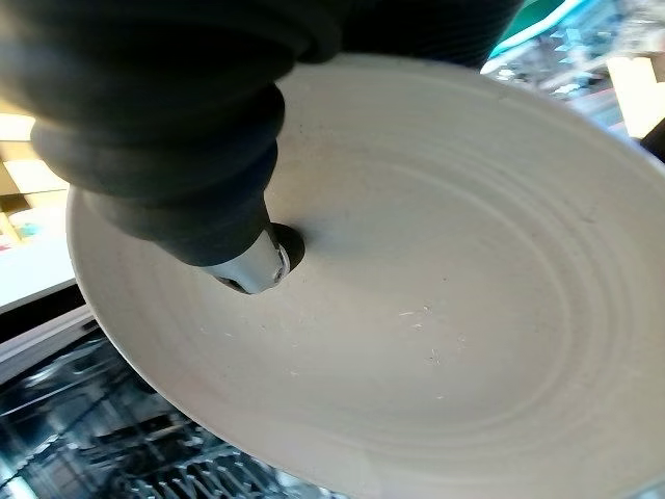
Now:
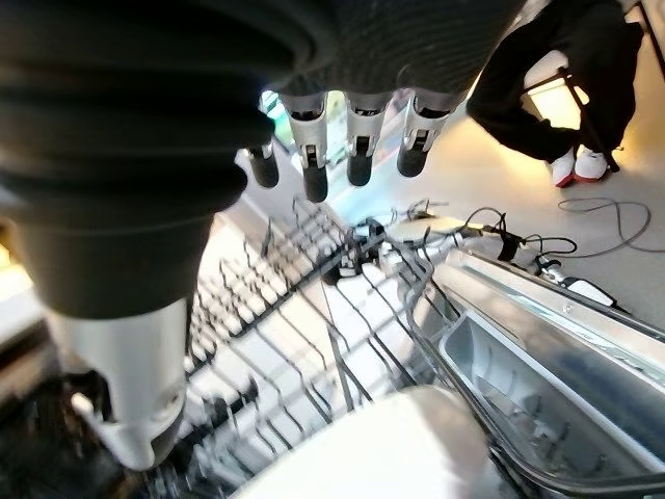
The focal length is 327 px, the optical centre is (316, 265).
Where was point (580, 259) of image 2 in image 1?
out of view
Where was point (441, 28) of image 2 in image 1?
on the gripper
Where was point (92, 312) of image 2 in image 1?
moved
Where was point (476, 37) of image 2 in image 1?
on the gripper
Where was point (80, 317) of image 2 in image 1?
moved
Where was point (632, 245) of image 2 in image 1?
out of view
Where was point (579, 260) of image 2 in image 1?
out of view
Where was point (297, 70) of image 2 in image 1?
on the gripper
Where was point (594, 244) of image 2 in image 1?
out of view
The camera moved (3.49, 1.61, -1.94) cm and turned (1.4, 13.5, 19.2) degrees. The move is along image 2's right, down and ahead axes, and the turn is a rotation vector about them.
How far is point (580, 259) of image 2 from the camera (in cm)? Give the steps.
Match in image 1: out of view, so can't triangulate
Estimated depth ≈ 113.0 cm
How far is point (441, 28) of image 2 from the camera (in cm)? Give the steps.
Match in image 1: it moves with the camera, so can't triangulate
Estimated depth ≈ 6.6 cm
